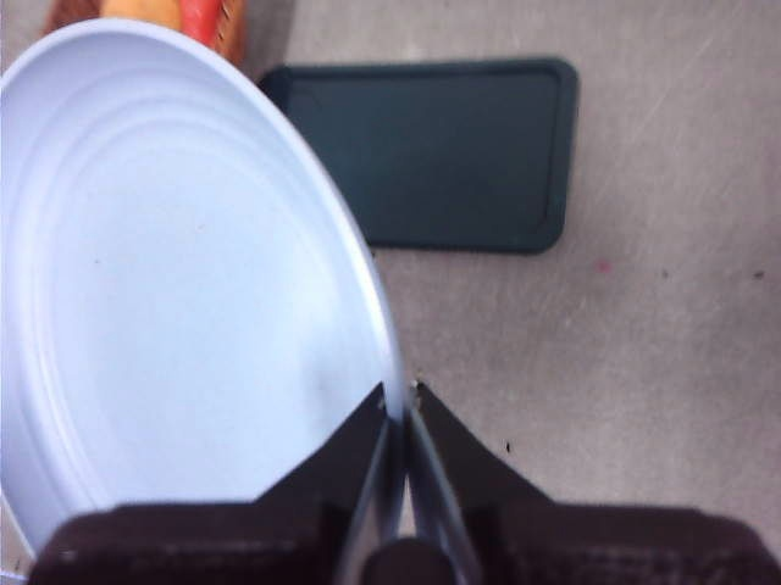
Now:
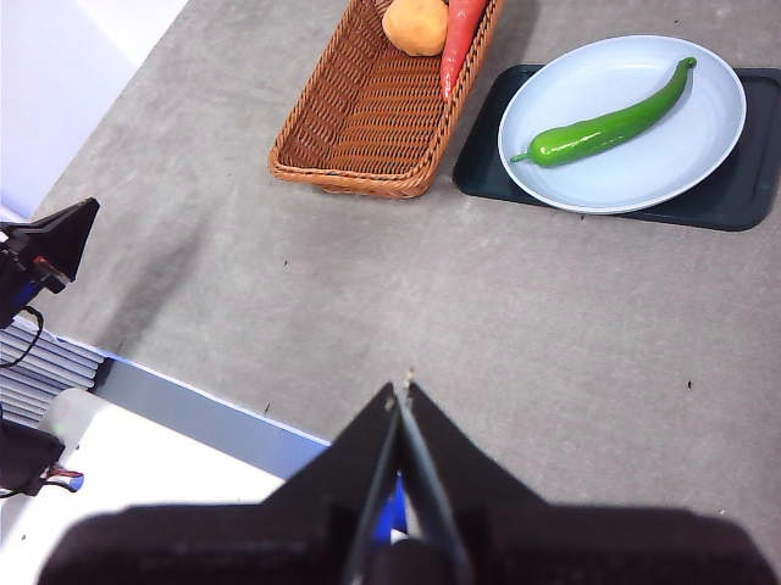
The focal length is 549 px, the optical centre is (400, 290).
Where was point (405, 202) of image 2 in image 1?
hidden
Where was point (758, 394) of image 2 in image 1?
[577, 448]
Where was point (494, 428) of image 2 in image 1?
hidden
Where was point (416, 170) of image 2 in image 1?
hidden
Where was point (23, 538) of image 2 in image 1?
out of view
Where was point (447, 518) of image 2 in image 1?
on the gripper
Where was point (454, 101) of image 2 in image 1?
hidden
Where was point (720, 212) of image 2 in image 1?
[514, 234]
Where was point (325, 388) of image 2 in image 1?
hidden
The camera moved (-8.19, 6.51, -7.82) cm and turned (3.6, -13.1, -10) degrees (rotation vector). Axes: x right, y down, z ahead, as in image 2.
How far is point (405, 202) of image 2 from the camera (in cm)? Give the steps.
Match in image 1: hidden, so can't triangulate
Depth by eye ≈ 54.7 cm
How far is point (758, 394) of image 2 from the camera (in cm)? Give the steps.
Match in image 1: (577, 448)
Lens distortion: small
Without the rotation = (577, 448) rotated by (-3.6, 13.1, 10) degrees = (696, 549)
Disparity in y = 549 - 394 = 155 px
Pixels from centre = 549 - 290 = 259 px
Depth = (focal length * move down - pixels from centre * move ahead) / disparity = (549 * 6.51 - 259 * (-7.82)) / 155 = (3573.99 - (-2025.38)) / 155 = 5599.37 / 155 = 36.1 cm
